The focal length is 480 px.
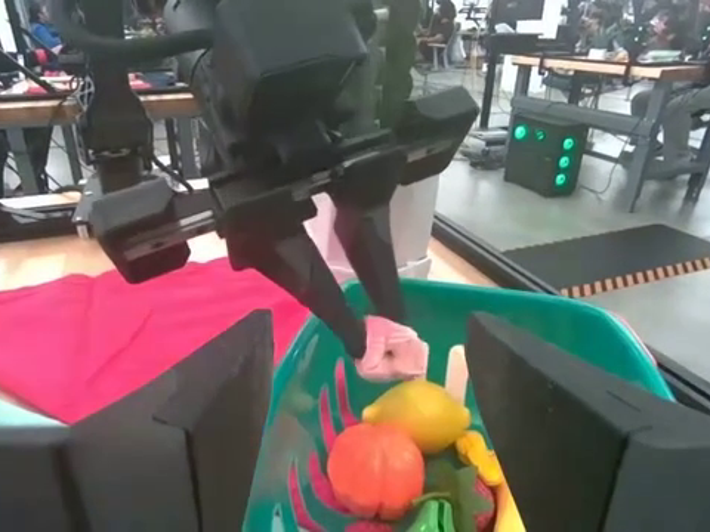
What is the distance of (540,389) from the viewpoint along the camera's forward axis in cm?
7.9

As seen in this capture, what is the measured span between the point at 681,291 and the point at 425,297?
238.5 cm

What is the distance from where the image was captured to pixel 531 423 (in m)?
0.082

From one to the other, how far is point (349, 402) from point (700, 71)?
3.473 metres

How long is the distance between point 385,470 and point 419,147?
0.166 m

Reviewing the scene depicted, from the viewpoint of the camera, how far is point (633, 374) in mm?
231

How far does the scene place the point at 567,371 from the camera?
0.262 feet

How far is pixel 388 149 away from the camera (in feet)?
0.740

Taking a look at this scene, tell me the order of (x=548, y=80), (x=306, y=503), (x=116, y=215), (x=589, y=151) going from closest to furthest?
1. (x=116, y=215)
2. (x=306, y=503)
3. (x=589, y=151)
4. (x=548, y=80)

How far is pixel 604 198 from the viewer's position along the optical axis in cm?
335.4

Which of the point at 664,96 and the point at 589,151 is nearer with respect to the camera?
the point at 664,96

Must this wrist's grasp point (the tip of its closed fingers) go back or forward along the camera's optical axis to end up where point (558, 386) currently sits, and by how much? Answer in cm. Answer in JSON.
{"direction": "back", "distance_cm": 3.5}

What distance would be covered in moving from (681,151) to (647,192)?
326mm

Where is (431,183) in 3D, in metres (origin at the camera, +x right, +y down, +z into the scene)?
(0.069, -0.076, 0.448)

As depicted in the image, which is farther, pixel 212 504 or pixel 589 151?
pixel 589 151

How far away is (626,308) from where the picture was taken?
6.904 feet

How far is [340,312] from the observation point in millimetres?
212

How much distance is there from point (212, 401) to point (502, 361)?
53 mm

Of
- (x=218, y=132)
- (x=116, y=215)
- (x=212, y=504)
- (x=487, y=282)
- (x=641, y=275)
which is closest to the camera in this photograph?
(x=212, y=504)

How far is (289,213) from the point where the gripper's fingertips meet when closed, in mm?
113

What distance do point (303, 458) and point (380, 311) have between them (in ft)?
0.281

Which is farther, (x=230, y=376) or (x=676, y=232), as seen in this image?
(x=676, y=232)

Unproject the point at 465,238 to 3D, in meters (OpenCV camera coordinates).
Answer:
(0.124, -0.031, 0.556)

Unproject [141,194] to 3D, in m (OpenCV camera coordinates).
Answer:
(-0.087, -0.029, 0.189)

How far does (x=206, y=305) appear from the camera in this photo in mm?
444

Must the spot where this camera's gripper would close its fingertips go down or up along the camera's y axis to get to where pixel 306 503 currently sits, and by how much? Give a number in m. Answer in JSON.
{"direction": "down", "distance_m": 0.102}

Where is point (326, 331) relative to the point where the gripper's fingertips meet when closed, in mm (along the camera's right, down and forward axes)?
(-19, 18, 156)
